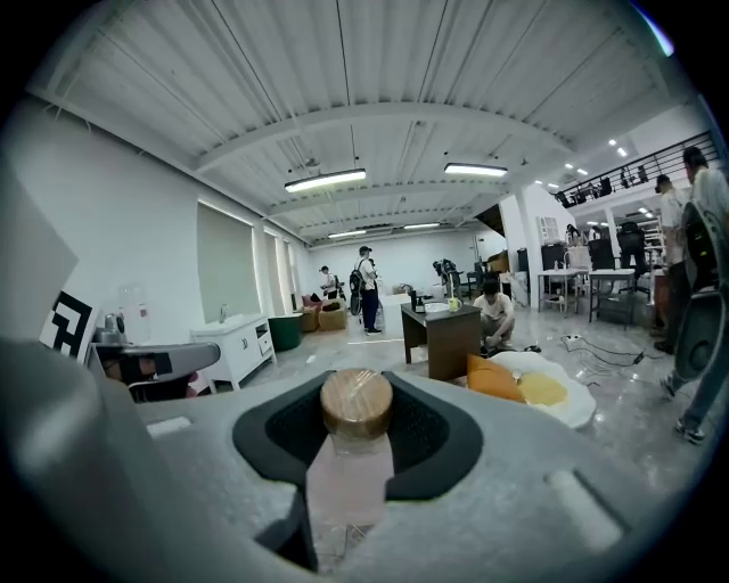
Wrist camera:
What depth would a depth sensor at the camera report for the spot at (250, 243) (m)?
3.11 m

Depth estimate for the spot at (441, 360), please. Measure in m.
1.19 m

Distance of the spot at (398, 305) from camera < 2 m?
no

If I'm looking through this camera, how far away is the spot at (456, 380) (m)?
1.43 m

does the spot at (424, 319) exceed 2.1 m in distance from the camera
no

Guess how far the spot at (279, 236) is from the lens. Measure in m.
4.19 m

